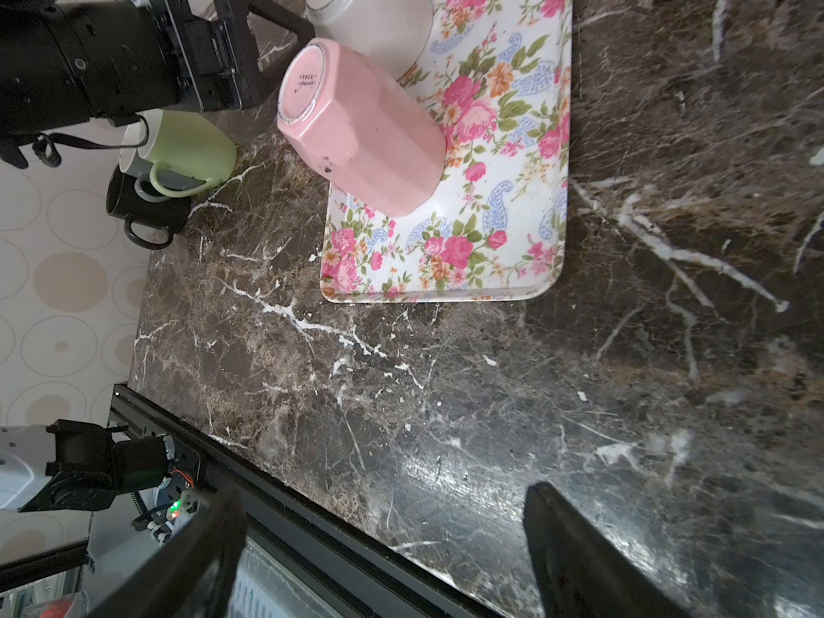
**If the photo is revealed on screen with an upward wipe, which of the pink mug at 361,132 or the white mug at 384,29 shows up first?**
the pink mug

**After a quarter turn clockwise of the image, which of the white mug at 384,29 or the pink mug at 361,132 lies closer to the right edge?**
the white mug

